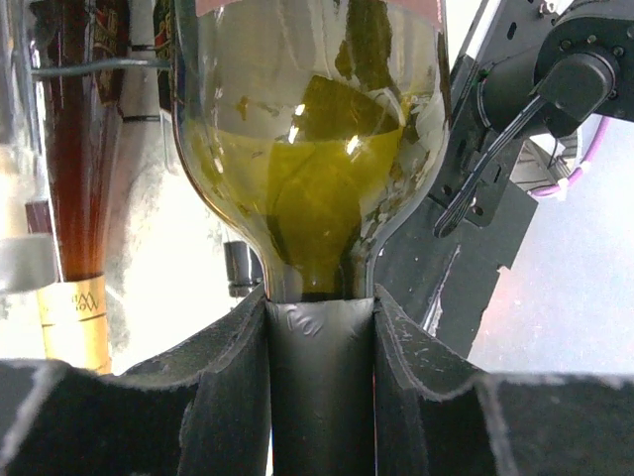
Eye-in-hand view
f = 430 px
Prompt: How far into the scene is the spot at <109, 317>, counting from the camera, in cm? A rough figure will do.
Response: 26 cm from the camera.

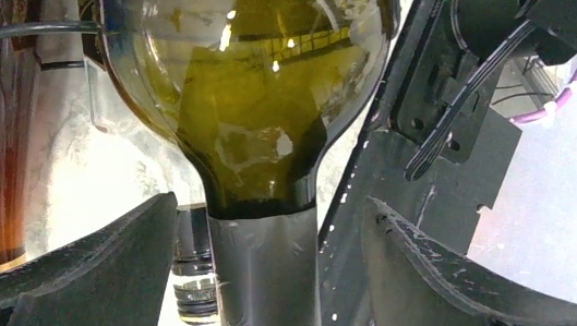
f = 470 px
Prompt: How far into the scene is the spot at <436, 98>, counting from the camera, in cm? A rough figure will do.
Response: 32 cm from the camera.

